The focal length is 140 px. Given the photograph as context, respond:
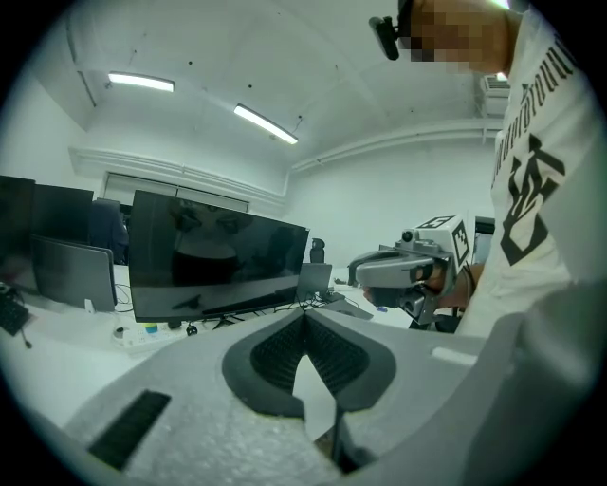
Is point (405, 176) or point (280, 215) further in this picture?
point (280, 215)

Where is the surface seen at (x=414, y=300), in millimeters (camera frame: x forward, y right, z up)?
(165, 160, -88)

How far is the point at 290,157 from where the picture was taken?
349.2cm

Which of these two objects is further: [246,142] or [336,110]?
[246,142]

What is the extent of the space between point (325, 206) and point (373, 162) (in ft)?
4.059

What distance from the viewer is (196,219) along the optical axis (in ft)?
1.091

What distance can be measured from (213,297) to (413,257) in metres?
0.516

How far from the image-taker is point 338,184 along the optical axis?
2739 millimetres

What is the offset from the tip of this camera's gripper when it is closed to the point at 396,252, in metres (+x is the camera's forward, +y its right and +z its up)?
(0.092, 0.141, 0.033)

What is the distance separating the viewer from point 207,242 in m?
0.362

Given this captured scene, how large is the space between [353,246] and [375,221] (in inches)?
21.74

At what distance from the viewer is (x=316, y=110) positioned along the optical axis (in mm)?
2041

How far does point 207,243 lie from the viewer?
1.190ft

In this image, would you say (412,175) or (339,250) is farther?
(339,250)

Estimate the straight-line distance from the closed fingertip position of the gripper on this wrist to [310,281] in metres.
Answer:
0.812

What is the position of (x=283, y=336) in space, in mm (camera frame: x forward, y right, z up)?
(76, -12, -59)

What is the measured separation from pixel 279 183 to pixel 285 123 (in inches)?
58.15

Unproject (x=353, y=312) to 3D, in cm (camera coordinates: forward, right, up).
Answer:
(78.3, 30.4, -44.6)

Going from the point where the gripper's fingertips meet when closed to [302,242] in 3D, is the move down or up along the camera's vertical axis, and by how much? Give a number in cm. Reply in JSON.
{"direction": "up", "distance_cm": 3.9}

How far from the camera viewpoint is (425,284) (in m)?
0.170

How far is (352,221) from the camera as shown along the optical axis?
2.443 metres

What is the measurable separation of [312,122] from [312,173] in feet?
3.785

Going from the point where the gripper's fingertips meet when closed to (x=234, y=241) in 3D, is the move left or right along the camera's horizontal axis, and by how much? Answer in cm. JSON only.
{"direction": "left", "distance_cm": 21.9}

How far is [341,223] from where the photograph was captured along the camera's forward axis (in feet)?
8.514

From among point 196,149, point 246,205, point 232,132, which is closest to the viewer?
point 196,149

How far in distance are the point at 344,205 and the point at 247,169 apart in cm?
232.4

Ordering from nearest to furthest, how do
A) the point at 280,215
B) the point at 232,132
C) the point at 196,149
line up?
the point at 196,149 → the point at 232,132 → the point at 280,215
